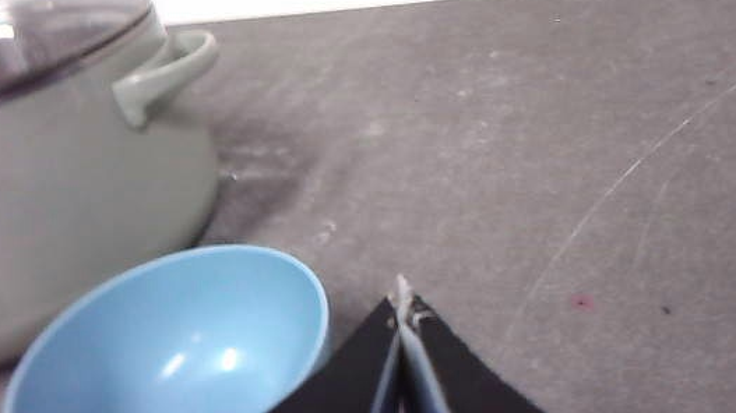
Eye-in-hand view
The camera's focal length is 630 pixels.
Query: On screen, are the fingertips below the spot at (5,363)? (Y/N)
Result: N
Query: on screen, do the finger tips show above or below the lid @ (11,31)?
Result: below
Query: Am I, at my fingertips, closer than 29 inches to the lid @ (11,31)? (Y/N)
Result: Y
